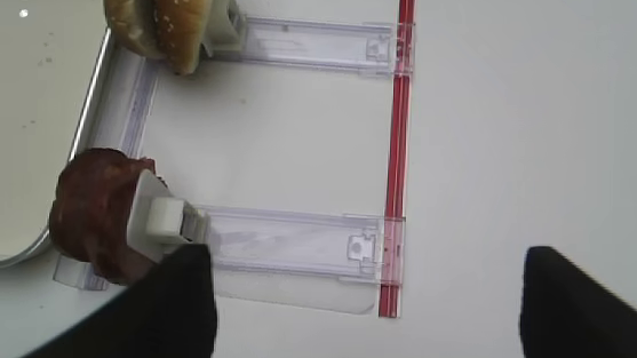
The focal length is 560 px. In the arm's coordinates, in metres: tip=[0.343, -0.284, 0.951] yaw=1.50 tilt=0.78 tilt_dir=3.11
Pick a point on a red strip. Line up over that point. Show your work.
Red strip: at (400, 111)
Spot straight below the gripper: (378, 338)
Error right in the picture ~ 0.014 m
Error up in the picture ~ 0.137 m
Picture right, in the arm's axes = (cos(yaw), sin(yaw)) = (cos(1.50), sin(1.50)) = (0.071, 0.997)
Picture up, in the arm's axes = (-sin(yaw), cos(yaw)) = (-0.997, 0.071)
Move = error right * picture right + error up * picture up = 0.014 * (0.071, 0.997) + 0.137 * (-0.997, 0.071) = (-0.136, 0.024) m
New position = tip + move = (0.343, -0.284) + (-0.136, 0.024) = (0.207, -0.260) m
Length of the move = sqrt((-0.136)**2 + 0.024**2) = 0.138 m
Lined up before moving (within 0.02 m)? 0.138 >= 0.02, so no
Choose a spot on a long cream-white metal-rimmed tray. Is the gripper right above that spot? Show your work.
Long cream-white metal-rimmed tray: at (54, 37)
Spot straight below the gripper: (378, 338)
Error right in the picture ~ -0.215 m
Error up in the picture ~ 0.187 m
Picture right, in the arm's axes = (cos(yaw), sin(yaw)) = (cos(1.50), sin(1.50)) = (0.071, 0.997)
Picture up, in the arm's axes = (-sin(yaw), cos(yaw)) = (-0.997, 0.071)
Move = error right * picture right + error up * picture up = -0.215 * (0.071, 0.997) + 0.187 * (-0.997, 0.071) = (-0.202, -0.201) m
New position = tip + move = (0.343, -0.284) + (-0.202, -0.201) = (0.141, -0.485) m
Length of the move = sqrt((-0.202)**2 + (-0.201)**2) = 0.285 m
Lined up (within 0.02 m)? 0.285 >= 0.02, so no
